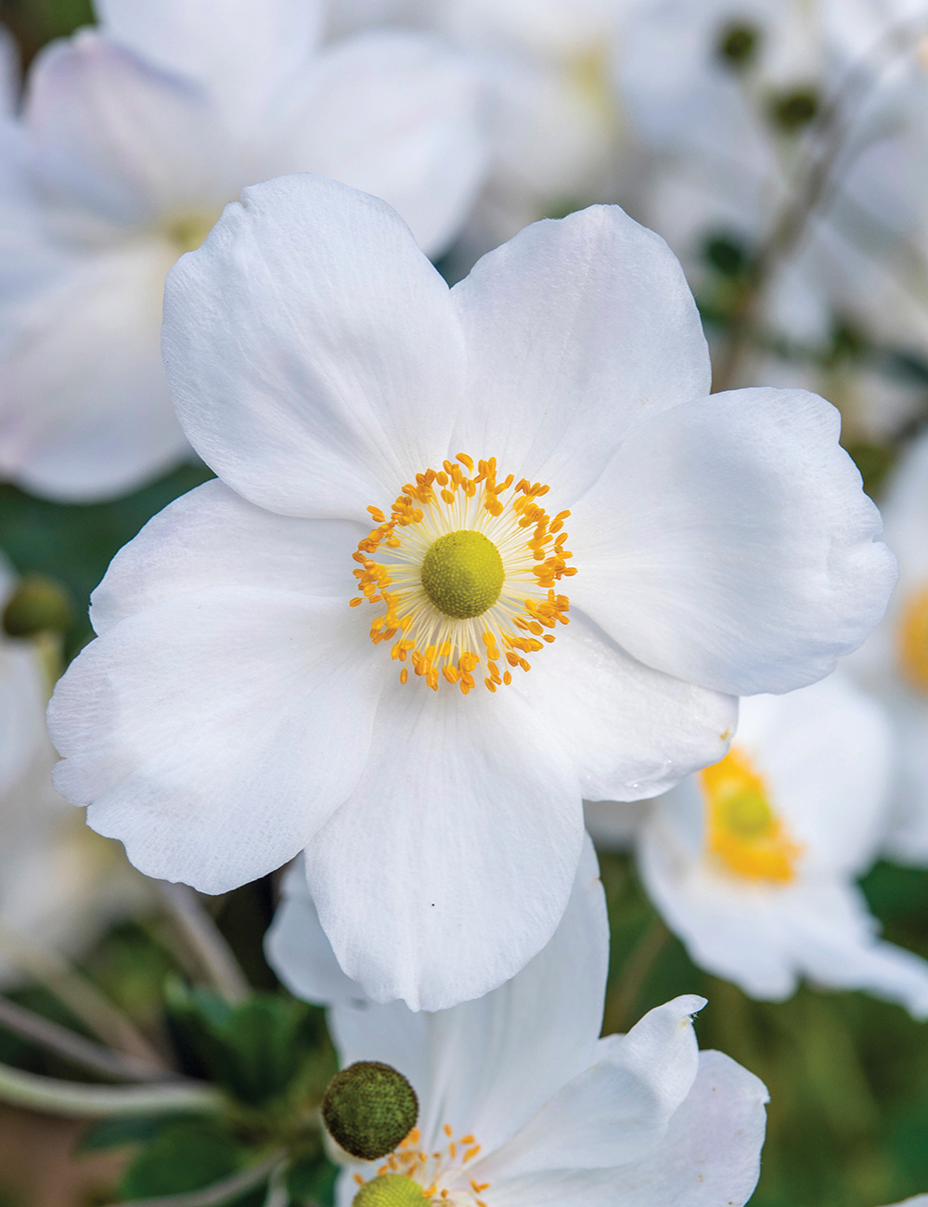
In camera coordinates, the yellow stamen ring seen at x=465, y=574 has a depth of 16.4 cm.
Out of the flower stem seen at x=204, y=940 and the white flower seen at x=442, y=460, closest to the camera is the white flower.
The depth of the veined petal seen at x=314, y=349 is 15.7 cm.
The z-distance from the camera to the point at x=396, y=363 is 15.9 cm.
